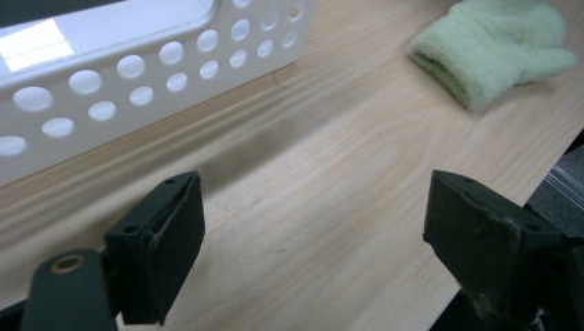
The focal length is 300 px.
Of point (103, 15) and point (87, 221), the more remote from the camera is point (103, 15).
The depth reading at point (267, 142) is 5.6 inches.
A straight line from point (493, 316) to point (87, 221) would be 5.1 inches long.
